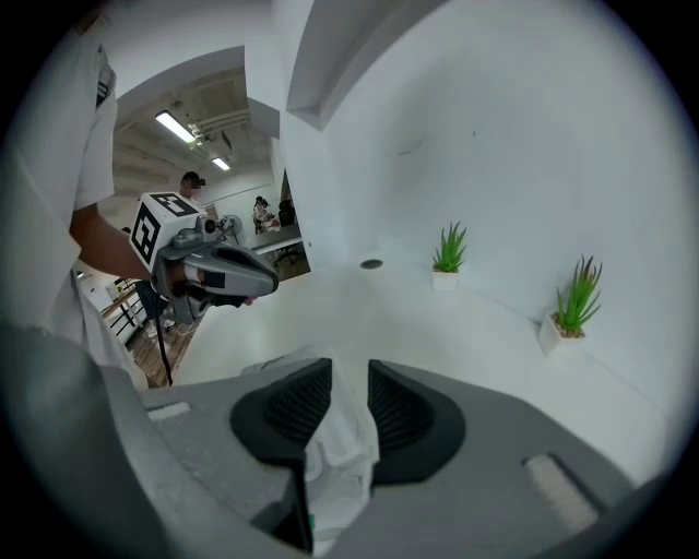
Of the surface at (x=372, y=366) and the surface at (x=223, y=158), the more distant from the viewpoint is the surface at (x=223, y=158).
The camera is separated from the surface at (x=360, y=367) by 20.4 cm.
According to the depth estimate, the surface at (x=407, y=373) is 8.2 cm from the camera.
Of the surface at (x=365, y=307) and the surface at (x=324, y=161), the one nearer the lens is the surface at (x=365, y=307).
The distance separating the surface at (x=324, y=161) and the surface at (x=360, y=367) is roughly 94.4 cm.
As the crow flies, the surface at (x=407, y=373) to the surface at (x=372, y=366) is 2.3 cm.
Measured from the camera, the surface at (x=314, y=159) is 74.3 cm away.
